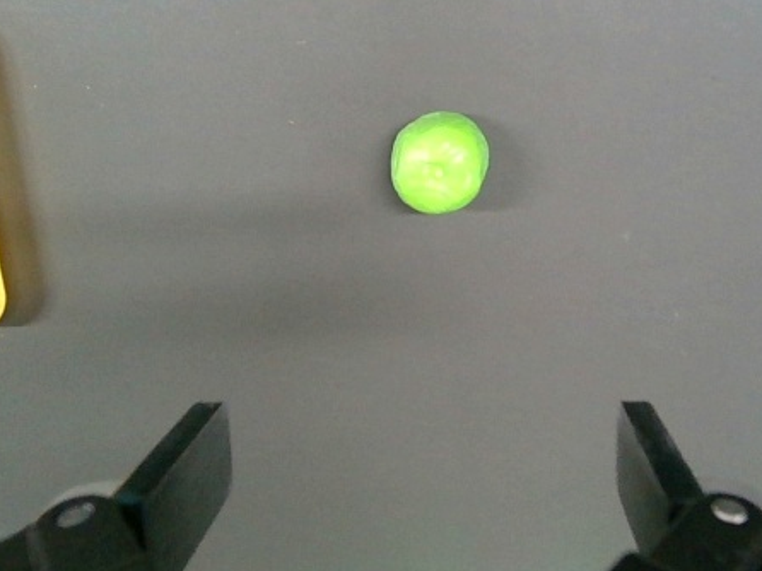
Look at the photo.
- At what distance from the camera does the apple at 441,164 appear (centimetres)? Tell me briefly.
- Measured from the camera, the apple at 441,164 is 47.2 centimeters away.
- The apple at 441,164 — how wide is it in reality (centimetres)? Tell me briefly.
- The physical width of the apple at 441,164 comes out to 7.3 centimeters.
